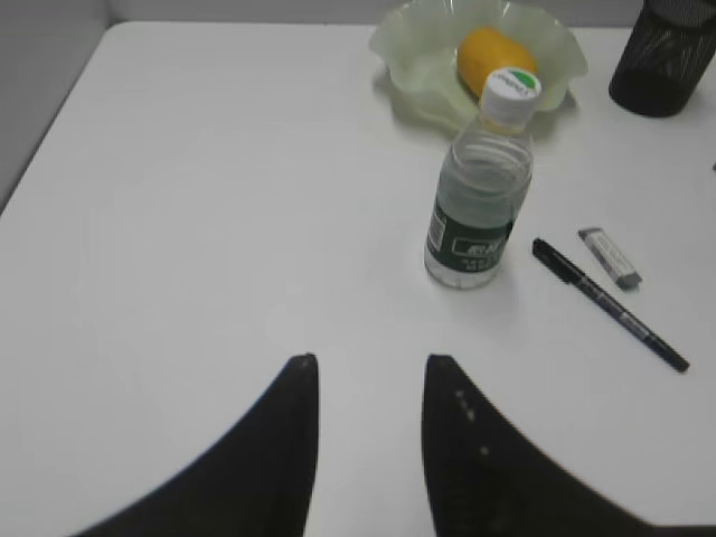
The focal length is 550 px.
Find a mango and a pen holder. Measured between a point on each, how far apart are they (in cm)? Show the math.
Mango: pixel (491, 54), depth ~ 53.2 cm
Pen holder: pixel (666, 62), depth ~ 51.0 cm
Gap in the image plane ~ 15.5 cm
Depth gap = 53.2 - 51.0 = 2.2 cm
Straight-line distance = sqrt(gap in the image plane**2 + depth gap**2) = sqrt(15.5**2 + 2.2**2) = 15.7 cm
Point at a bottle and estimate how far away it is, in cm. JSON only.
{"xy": [480, 190], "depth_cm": 33.1}
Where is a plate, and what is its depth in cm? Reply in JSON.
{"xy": [408, 50], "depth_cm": 58.4}
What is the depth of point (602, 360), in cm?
37.3
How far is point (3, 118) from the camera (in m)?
0.461
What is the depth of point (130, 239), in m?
0.436
